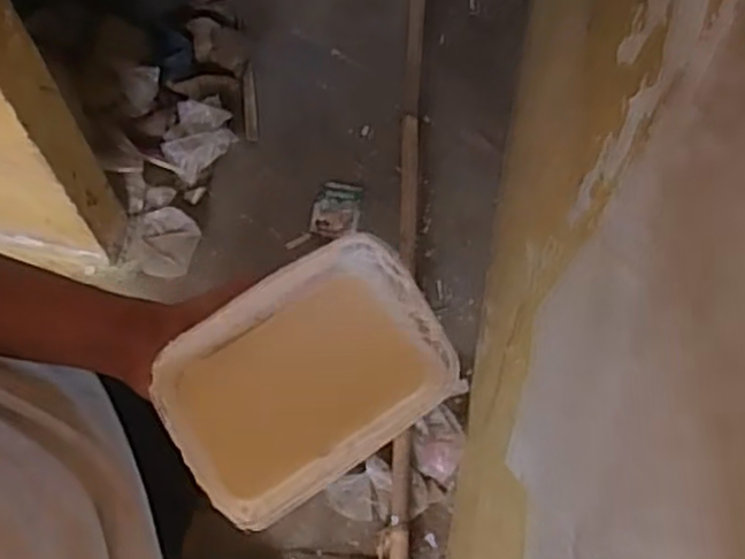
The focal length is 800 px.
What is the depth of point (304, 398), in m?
0.460
